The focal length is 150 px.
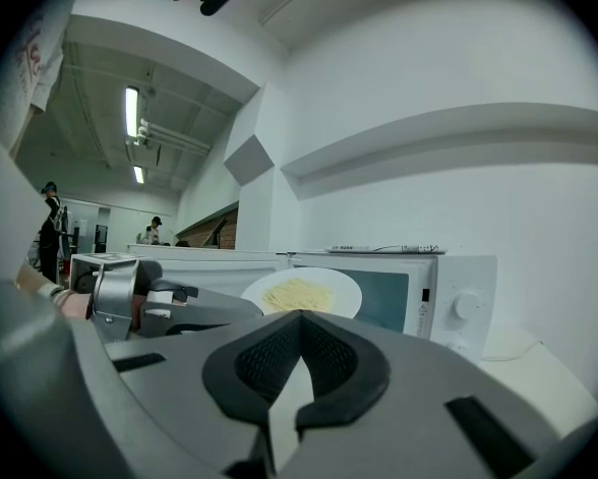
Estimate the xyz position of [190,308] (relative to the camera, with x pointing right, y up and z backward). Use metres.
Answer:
(-0.084, -0.053, -0.100)

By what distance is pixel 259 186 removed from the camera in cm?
87.8

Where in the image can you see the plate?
[345,289]

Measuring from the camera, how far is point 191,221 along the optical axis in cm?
255.0

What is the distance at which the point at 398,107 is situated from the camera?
0.392 meters

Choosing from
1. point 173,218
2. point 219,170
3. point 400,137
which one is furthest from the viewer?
point 173,218

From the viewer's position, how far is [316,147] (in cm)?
63.9

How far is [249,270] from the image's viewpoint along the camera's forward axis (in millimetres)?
337

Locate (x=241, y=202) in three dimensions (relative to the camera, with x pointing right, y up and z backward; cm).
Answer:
(-40.2, 25.4, -102.7)

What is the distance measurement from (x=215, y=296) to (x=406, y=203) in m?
0.656

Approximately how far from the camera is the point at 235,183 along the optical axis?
51.95 inches

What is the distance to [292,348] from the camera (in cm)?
9.2

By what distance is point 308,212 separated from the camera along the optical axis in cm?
84.7

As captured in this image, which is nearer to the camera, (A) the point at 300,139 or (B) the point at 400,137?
(B) the point at 400,137

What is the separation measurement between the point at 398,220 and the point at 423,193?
0.472 feet

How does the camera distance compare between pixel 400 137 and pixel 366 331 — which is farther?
pixel 400 137

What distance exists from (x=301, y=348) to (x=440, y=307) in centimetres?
22.1

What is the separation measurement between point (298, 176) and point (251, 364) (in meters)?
0.952
